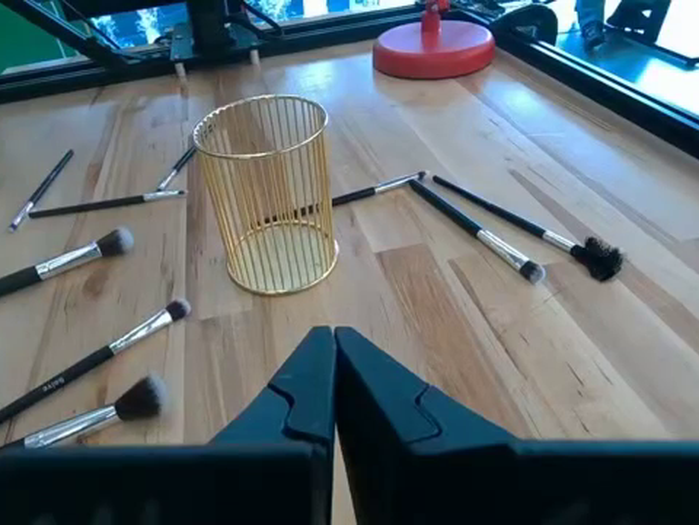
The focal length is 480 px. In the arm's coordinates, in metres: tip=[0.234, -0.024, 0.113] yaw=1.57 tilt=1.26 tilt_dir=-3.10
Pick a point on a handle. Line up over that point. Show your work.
Handle: pixel (102, 355)
Spot straight below the gripper: below the image
Offset right in the image ≈ -0.142 m
Offset up in the image ≈ 0.114 m
Image right, in the arm's axes = (cos(yaw), sin(yaw)) = (cos(1.57), sin(1.57)) = (0.001, 1.000)
Image up, in the arm's axes = (-sin(yaw), cos(yaw)) = (-1.000, 0.001)
Move = offset right × image right + offset up × image up = -0.142 × (0.001, 1.000) + 0.114 × (-1.000, 0.001) = (-0.114, -0.142) m
New position = tip + move = (0.234, -0.024) + (-0.114, -0.142) = (0.120, -0.166) m
Distance to move = √((-0.114)² + (-0.142)²) = 0.182 m
Already lined up (within 0.02 m)? 0.182 ≥ 0.02, so no
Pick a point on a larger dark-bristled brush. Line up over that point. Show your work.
Larger dark-bristled brush: pixel (141, 403)
Spot straight below the gripper: below the image
Offset right in the image ≈ -0.107 m
Offset up in the image ≈ 0.075 m
Image right, in the arm's axes = (cos(yaw), sin(yaw)) = (cos(1.57), sin(1.57)) = (0.001, 1.000)
Image up, in the arm's axes = (-sin(yaw), cos(yaw)) = (-1.000, 0.001)
Move = offset right × image right + offset up × image up = -0.107 × (0.001, 1.000) + 0.075 × (-1.000, 0.001) = (-0.075, -0.107) m
New position = tip + move = (0.234, -0.024) + (-0.075, -0.107) = (0.159, -0.131) m
Distance to move = √((-0.075)² + (-0.107)²) = 0.131 m
Already lined up (within 0.02 m)? 0.131 ≥ 0.02, so no
